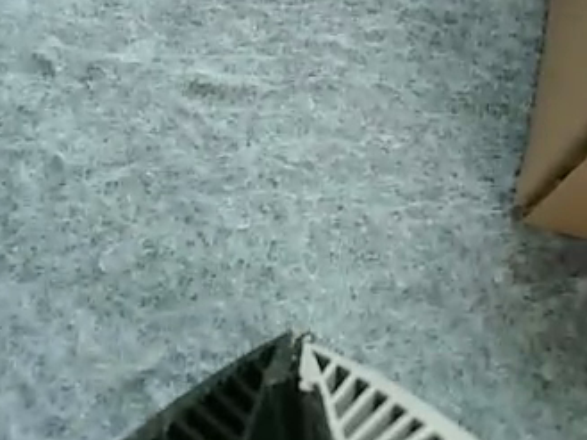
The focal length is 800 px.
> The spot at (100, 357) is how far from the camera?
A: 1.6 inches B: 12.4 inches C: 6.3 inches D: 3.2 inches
C
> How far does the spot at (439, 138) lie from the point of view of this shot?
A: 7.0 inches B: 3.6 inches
A
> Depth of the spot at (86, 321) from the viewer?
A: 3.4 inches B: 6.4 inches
B
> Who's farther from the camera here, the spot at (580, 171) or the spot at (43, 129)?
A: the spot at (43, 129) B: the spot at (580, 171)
A
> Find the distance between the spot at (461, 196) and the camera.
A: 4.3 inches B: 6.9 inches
B
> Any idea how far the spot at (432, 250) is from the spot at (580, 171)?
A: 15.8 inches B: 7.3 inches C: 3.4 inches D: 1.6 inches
D
